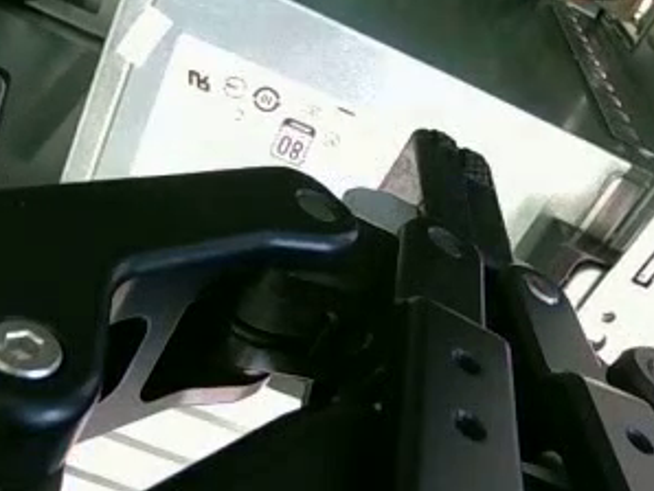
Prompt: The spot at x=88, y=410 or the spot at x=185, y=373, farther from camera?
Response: The more distant is the spot at x=185, y=373.

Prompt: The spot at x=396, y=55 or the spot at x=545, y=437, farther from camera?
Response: The more distant is the spot at x=396, y=55.

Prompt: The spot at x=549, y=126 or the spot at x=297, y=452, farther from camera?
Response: The more distant is the spot at x=549, y=126.

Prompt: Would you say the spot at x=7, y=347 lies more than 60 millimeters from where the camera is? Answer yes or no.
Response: Yes

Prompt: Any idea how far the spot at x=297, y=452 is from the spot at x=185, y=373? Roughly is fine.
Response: They're about 29 millimeters apart.

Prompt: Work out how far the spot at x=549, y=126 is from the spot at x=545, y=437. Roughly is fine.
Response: About 129 millimeters, straight-line.

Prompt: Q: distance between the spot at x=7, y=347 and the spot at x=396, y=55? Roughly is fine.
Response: I'd say 151 millimeters.

